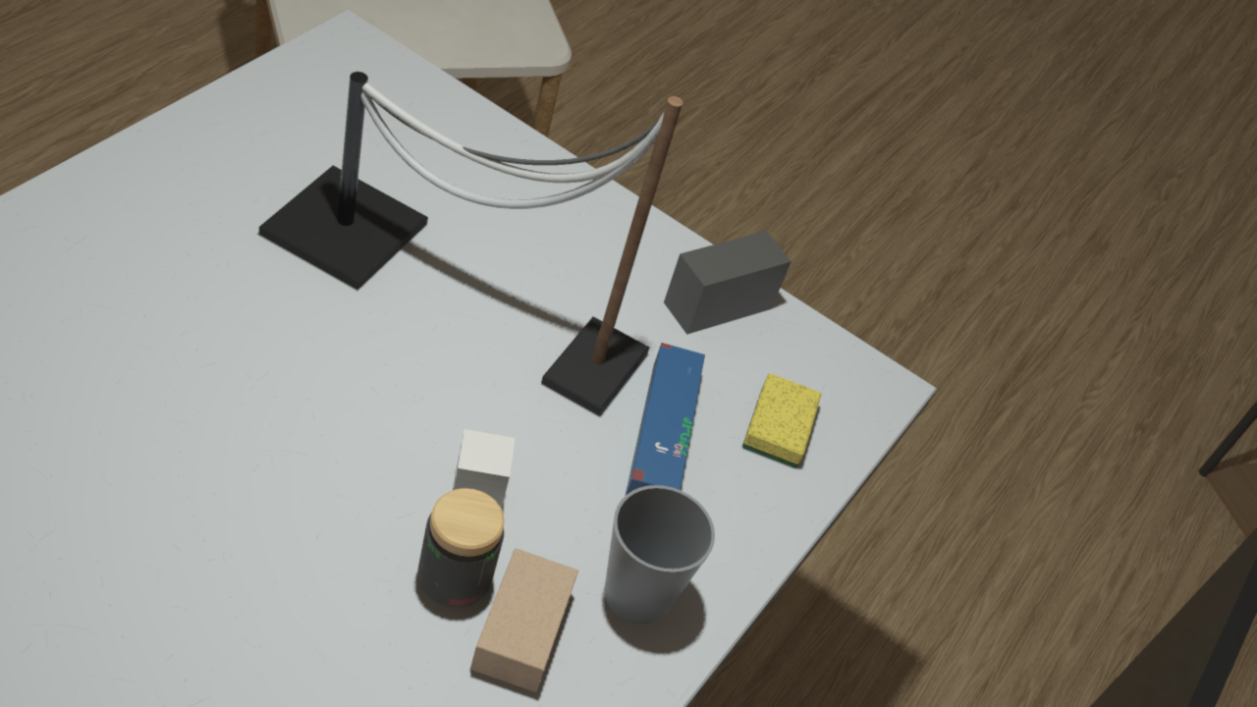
* **point (x=1062, y=419) to the box near (x=667, y=419) straight line:** 1.38 m
* **distance from camera to the cup near (x=660, y=542):** 1.29 m
* **nearer of point (x=1062, y=419) and point (x=139, y=207):** Point (x=139, y=207)
* **distance from camera to the box near (x=667, y=419):** 1.40 m
* **the block near (x=726, y=282) camera distance:** 1.50 m
* **estimated 3D distance, the block near (x=726, y=282) to the sponge near (x=782, y=420):** 0.16 m
